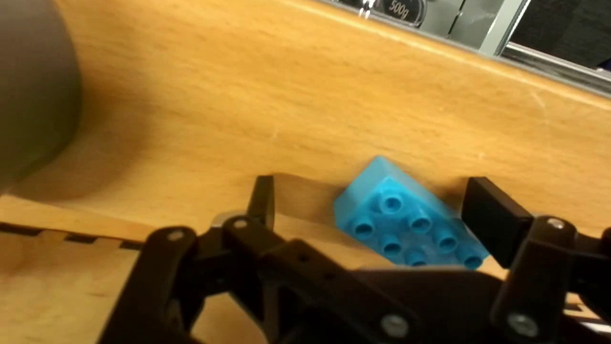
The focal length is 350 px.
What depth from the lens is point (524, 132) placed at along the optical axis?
0.149 m

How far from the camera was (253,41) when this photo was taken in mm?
130

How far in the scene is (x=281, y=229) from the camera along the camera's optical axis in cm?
17.7

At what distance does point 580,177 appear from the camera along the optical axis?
162 mm

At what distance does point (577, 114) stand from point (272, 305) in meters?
0.144

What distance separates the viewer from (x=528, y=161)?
6.17 inches

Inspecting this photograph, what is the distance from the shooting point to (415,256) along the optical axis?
15.7 cm

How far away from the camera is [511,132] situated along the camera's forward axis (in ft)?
0.489

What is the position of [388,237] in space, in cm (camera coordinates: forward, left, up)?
(15.3, -3.6, -2.8)

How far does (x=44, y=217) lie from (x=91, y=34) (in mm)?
100

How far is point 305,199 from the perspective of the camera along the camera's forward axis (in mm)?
167

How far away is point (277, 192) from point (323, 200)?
0.074ft

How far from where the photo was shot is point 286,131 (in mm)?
149

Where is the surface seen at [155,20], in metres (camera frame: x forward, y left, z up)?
(0.126, 0.054, 0.055)

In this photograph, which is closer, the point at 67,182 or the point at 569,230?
the point at 569,230

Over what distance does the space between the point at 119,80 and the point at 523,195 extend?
7.28 inches

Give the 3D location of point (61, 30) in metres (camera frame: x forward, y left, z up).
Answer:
(0.125, 0.087, 0.051)

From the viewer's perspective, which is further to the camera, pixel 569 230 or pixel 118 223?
pixel 118 223
